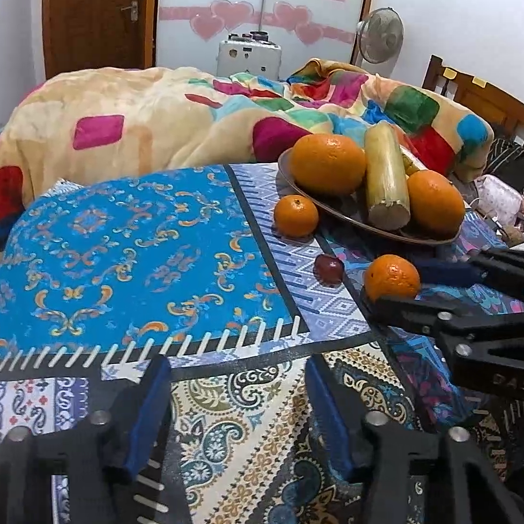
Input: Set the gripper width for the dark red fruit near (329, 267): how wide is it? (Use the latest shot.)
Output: 22 millimetres
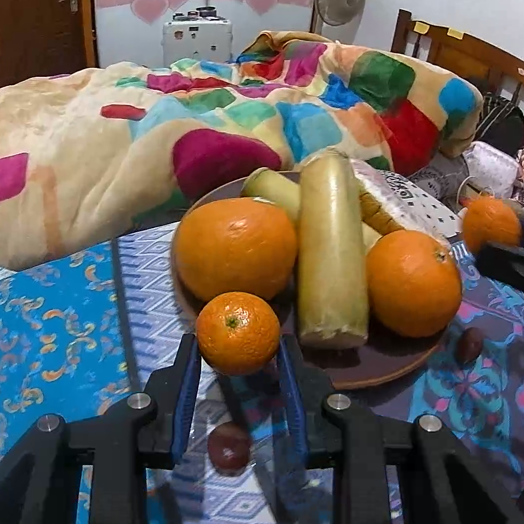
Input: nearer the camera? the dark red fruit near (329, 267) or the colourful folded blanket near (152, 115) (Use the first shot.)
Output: the dark red fruit
